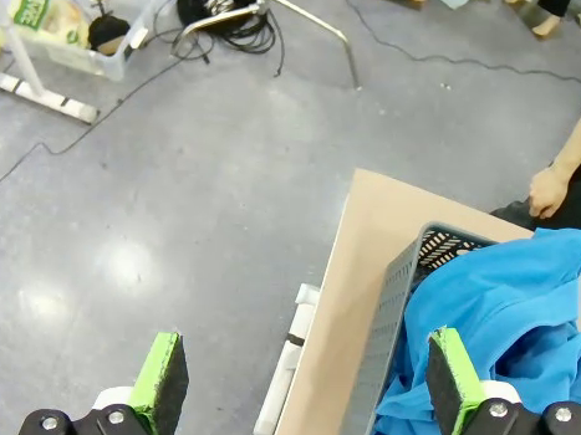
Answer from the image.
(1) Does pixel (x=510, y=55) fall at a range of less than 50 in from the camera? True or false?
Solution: false
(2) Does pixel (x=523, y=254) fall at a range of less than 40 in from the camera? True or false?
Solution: true
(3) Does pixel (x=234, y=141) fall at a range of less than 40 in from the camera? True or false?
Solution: false
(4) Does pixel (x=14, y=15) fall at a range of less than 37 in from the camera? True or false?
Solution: false
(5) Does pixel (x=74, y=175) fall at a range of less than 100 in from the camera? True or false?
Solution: true
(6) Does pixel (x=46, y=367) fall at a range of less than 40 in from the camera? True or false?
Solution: false
